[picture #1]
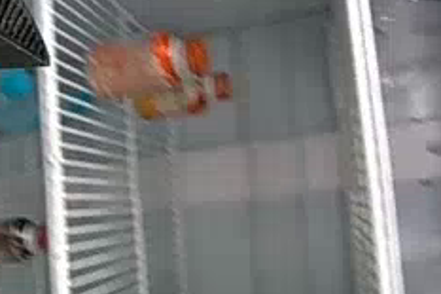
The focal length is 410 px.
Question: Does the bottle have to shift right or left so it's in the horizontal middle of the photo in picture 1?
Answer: right

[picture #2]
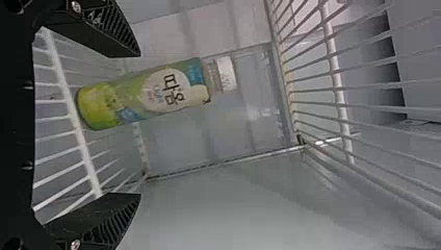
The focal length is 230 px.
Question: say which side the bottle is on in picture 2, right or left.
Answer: left

